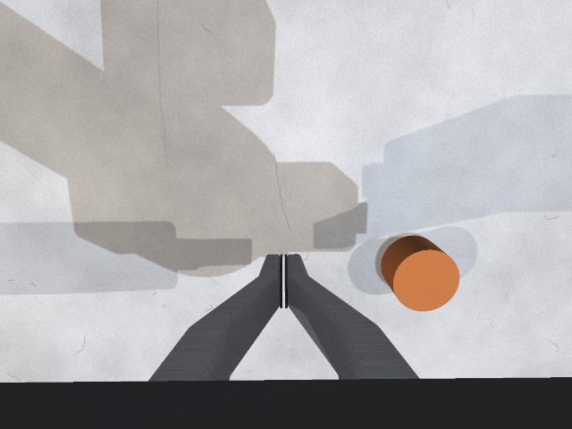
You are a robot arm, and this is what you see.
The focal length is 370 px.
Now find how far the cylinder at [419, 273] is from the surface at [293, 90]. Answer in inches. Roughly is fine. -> approx 4 inches
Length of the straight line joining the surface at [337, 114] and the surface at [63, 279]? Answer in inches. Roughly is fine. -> About 6 inches.
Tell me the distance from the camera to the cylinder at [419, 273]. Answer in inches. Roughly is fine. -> It's roughly 7 inches from the lens.
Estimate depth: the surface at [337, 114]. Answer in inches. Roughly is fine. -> 7 inches from the camera.
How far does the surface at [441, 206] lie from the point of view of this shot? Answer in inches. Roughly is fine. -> About 7 inches.
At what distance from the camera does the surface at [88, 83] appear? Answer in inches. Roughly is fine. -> It's about 6 inches away.
